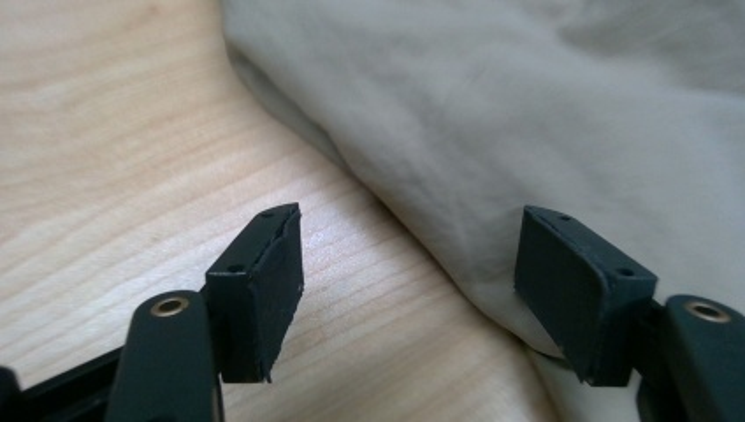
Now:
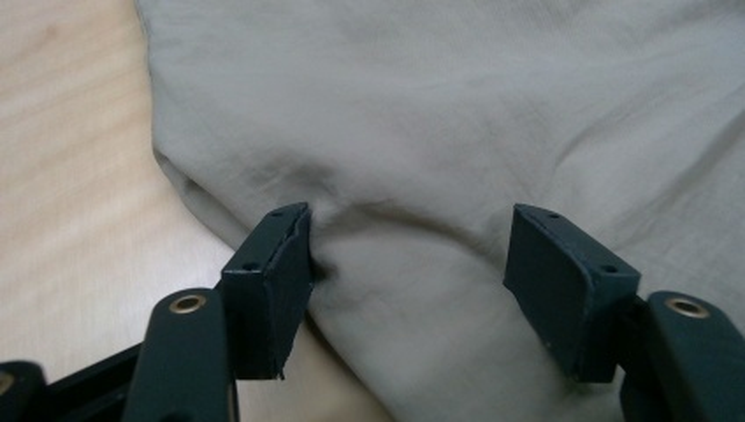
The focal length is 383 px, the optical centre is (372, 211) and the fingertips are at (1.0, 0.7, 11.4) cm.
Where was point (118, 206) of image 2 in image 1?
[222, 166]
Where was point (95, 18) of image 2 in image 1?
[193, 1]
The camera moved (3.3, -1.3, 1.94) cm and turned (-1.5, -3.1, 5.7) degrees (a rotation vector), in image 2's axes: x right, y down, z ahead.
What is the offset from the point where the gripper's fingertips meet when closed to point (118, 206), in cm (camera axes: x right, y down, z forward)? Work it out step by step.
Match in image 1: (222, 166)
Lens distortion: small
With the camera's turn undone = (222, 166) rotated by (1.5, 3.1, -5.7) degrees = (241, 171)
Shift in x = 241 - 118 = 123 px
Pixels from centre = 241 - 372 = -131 px
Depth = (focal length · move right - pixels from centre · move ahead) / shift = (383 · 3.3 - (-131) · 1.94) / 123 = (1263.9 - (-254.14)) / 123 = 1518.04 / 123 = 12.3 cm
Right of the camera = (x - centre x) · depth / focal length = (118 - 372) · 12.3 / 383 = -8.2 cm
Down from the camera = (y - centre y) · depth / focal length = (206 - 211) · 12.3 / 383 = -0.2 cm
Offset = (right, down, depth) - fingertips = (-8.2, -0.2, 12.3) - (1.0, 0.7, 11.4) = (-9.2, -0.9, 0.9) cm
If I closed now, would that point be between the fingertips? no
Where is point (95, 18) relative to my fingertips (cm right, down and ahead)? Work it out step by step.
Match in image 1: (193, 1)
Lens distortion: small
With the camera's turn undone = (193, 1) rotated by (1.5, 3.1, -5.7) degrees = (195, 11)
Shift in x = 195 - 95 = 100 px
Pixels from centre = 195 - 372 = -177 px
Depth = (focal length · move right - pixels from centre · move ahead) / shift = (383 · 3.3 - (-177) · 1.94) / 100 = (1263.9 - (-343.38)) / 100 = 1607.28 / 100 = 16.1 cm
Right of the camera ≈ -11.8 cm
Down from the camera ≈ -8.3 cm
Offset = (right, down, depth) - fingertips = (-11.8, -8.3, 16.1) - (1.0, 0.7, 11.4) = (-12.8, -9.0, 4.7) cm
If I closed now, would that point be between the fingertips? no
